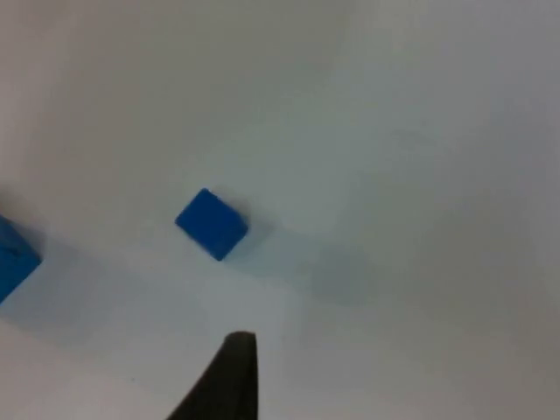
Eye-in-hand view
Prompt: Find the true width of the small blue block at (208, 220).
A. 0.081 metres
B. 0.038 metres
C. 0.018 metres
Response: B

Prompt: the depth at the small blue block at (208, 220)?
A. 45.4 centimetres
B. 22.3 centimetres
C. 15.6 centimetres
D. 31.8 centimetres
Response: D

